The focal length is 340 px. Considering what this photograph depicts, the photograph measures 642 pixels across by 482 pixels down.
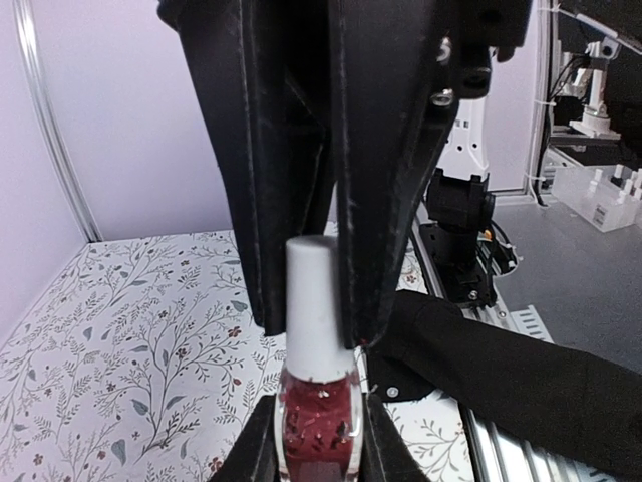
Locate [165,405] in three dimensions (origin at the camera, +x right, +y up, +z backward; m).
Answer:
(-0.172, -0.190, -0.328)

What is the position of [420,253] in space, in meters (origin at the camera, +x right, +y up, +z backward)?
(0.160, -0.026, -0.513)

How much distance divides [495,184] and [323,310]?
69.3 centimetres

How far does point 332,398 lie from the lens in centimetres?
7.1

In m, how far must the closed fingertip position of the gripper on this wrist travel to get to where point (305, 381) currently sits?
0.03

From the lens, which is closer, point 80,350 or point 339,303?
point 339,303

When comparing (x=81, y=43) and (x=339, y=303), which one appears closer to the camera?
(x=339, y=303)

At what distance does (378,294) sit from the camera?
6.2 centimetres

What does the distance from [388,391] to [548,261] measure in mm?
338

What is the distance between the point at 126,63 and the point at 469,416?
0.76 metres

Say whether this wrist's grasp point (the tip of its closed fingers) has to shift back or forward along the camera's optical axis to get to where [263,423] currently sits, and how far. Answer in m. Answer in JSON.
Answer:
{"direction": "back", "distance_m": 0.022}

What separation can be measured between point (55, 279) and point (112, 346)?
31.0 centimetres

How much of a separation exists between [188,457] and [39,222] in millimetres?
602

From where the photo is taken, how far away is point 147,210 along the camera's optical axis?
69.4 centimetres

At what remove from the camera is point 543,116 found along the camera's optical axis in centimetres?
53.5

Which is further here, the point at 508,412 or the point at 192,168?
the point at 192,168

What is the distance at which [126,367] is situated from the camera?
37.8 cm

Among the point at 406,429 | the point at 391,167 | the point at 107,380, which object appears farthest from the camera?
the point at 107,380

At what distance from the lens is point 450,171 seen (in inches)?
15.01

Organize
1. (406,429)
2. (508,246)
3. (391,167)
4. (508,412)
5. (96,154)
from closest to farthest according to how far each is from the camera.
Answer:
1. (391,167)
2. (508,412)
3. (406,429)
4. (508,246)
5. (96,154)

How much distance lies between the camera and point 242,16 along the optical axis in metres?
0.06

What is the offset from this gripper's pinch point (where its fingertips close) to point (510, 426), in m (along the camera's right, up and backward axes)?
(0.177, -0.123, -0.154)

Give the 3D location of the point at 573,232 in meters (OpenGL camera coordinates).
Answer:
(0.463, 0.007, -0.502)

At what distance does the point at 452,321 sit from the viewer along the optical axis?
330 millimetres

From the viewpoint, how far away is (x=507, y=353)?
283 mm

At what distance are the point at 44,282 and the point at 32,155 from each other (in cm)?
27.4

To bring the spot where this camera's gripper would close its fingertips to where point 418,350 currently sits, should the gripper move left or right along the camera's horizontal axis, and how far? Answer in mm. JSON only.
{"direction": "right", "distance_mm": 102}
